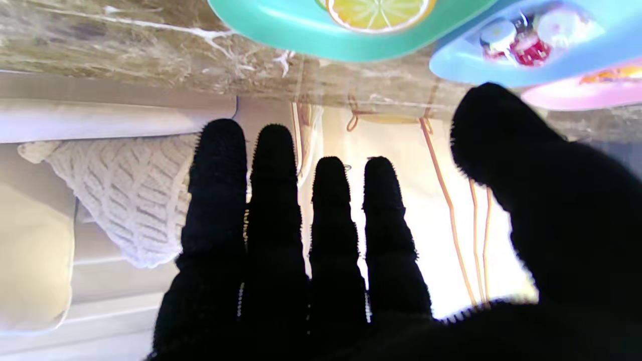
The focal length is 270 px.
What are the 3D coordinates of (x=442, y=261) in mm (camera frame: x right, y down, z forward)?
(261, 184, 592)

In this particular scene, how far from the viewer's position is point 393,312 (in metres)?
0.11

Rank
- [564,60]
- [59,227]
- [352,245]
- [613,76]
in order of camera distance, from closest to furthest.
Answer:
[352,245]
[564,60]
[613,76]
[59,227]

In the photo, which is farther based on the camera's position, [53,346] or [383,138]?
[383,138]

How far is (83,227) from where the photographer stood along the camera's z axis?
30.2 cm

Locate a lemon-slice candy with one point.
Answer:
(378, 11)

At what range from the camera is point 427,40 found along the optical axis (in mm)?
172

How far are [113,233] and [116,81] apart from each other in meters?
0.17

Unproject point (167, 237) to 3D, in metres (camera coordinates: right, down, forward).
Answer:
(-0.183, 0.071, 0.321)

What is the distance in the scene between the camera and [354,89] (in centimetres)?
34.5

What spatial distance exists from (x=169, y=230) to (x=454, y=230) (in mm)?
558

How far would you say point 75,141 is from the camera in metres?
0.31

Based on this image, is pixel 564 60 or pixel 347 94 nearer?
pixel 564 60

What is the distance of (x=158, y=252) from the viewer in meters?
0.32

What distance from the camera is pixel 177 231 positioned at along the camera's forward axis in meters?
0.33

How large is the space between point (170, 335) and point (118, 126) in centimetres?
32.2

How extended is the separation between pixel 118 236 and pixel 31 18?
0.22 meters

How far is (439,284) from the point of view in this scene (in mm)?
587
